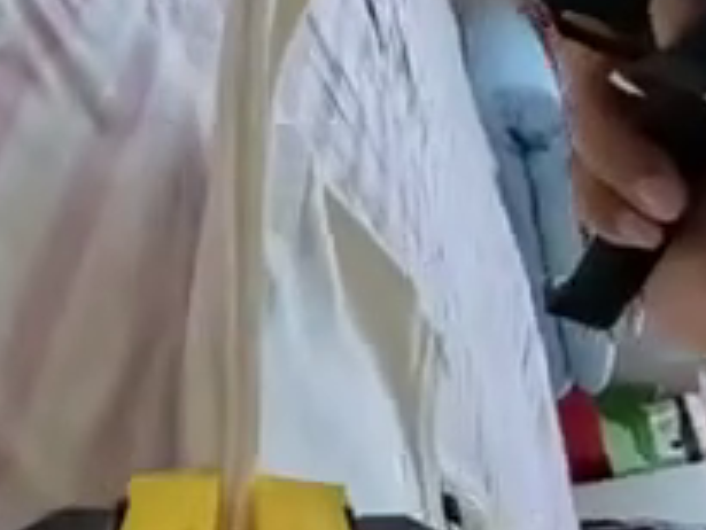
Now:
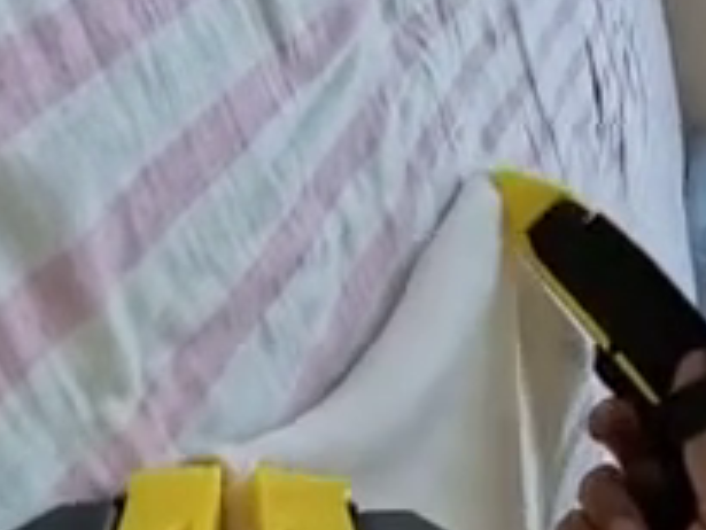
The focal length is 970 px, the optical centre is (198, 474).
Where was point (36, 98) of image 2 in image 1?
out of view
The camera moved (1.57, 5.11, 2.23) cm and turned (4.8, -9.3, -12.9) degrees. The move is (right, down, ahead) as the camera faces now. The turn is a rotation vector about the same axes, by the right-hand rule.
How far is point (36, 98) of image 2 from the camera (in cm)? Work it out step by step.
Same point in image 1: out of view, so can't triangulate
Estimated depth: about 20.6 cm
